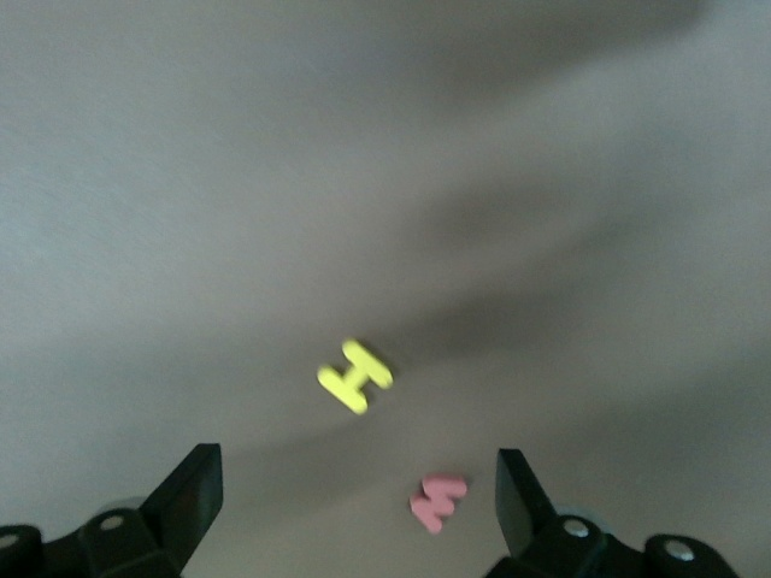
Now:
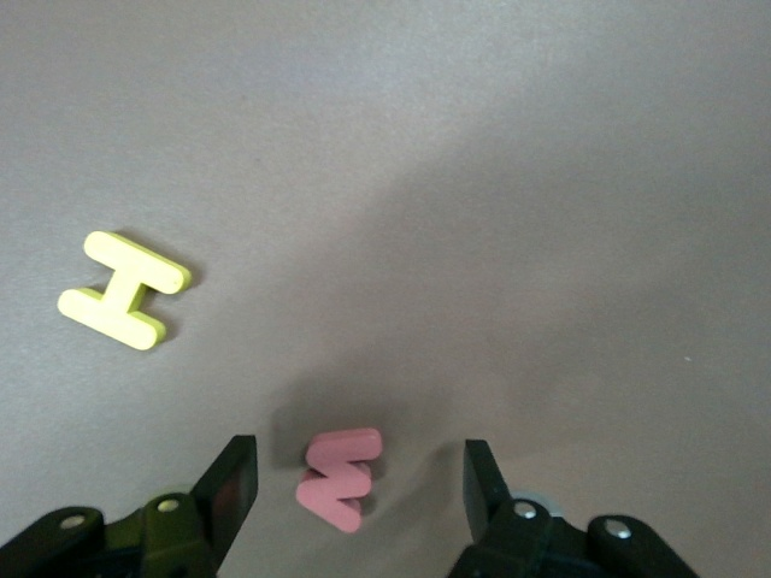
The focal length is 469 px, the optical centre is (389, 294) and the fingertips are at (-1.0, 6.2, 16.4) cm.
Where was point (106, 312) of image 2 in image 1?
[345, 389]
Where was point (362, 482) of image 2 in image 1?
[449, 506]
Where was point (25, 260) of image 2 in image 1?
[308, 353]
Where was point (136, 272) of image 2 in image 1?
[366, 369]
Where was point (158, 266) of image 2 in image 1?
[381, 370]
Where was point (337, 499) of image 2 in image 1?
[433, 513]
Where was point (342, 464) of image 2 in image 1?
[442, 495]
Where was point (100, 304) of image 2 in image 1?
[343, 383]
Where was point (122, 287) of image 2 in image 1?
[356, 376]
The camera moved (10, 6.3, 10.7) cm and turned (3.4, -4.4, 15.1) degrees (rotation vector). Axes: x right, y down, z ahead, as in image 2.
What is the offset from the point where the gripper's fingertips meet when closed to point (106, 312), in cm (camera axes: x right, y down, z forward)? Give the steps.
Match in image 1: (345, 389)
Lens distortion: small
Corrected for the turn = (345, 389) rotated by (-3.4, 4.4, -15.1) degrees = (411, 421)
Disparity in x = 411 - 106 = 305 px
Pixels from centre = 411 - 389 = 22 px
Depth = (focal length * move right - pixels from centre * move ahead) / disparity = (469 * 10 - 22 * 10.7) / 305 = (4690 - 235.4) / 305 = 4454.6 / 305 = 14.6 cm
Right of the camera = (x - centre x) * depth / focal length = (106 - 389) * 14.6 / 469 = -8.8 cm
Down from the camera = (y - centre y) * depth / focal length = (312 - 294) * 14.6 / 469 = 0.6 cm
Offset = (right, down, depth) - fingertips = (-8.8, 0.6, 14.6) - (-1.0, 6.2, 16.4) = (-7.8, -5.6, -1.8) cm
Between the fingers? no
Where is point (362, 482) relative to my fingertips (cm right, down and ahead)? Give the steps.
Match in image 1: (449, 506)
Lens distortion: small
Corrected for the turn = (449, 506) rotated by (-3.4, 4.4, -15.1) degrees = (548, 515)
Disparity in x = 548 - 362 = 186 px
Pixels from centre = 548 - 389 = 159 px
Depth = (focal length * move right - pixels from centre * move ahead) / disparity = (469 * 10 - 159 * 10.7) / 186 = (4690 - 1701.3) / 186 = 2988.7 / 186 = 16.1 cm
Right of the camera = (x - centre x) * depth / focal length = (362 - 389) * 16.1 / 469 = -0.9 cm
Down from the camera = (y - centre y) * depth / focal length = (482 - 294) * 16.1 / 469 = 6.5 cm
Offset = (right, down, depth) - fingertips = (-0.9, 6.5, 16.1) - (-1.0, 6.2, 16.4) = (0.1, 0.3, -0.3) cm
Between the fingers? yes
